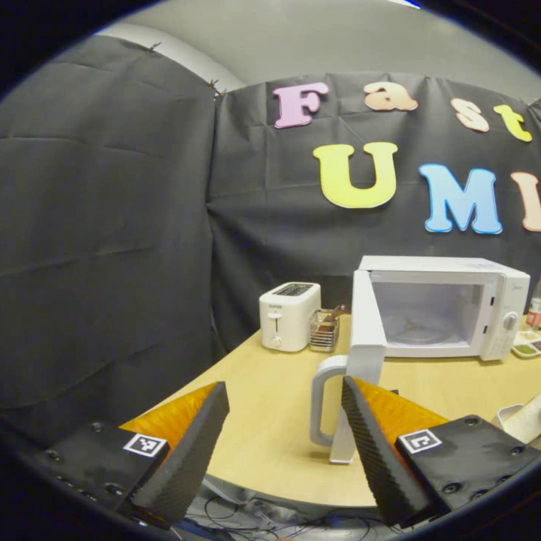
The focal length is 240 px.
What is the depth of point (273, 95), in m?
0.933
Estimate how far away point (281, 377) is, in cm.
54.0
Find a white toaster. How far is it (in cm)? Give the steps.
Location: (291, 301)
Edges: (260, 316), (310, 316)
Span in the image = 310 − 260 = 50 px
True span ≈ 14.3 cm
Distance = focal length × true span ÷ span in the image = 240 × 14.3 ÷ 50 = 68.6 cm
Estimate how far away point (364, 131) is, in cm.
83.6
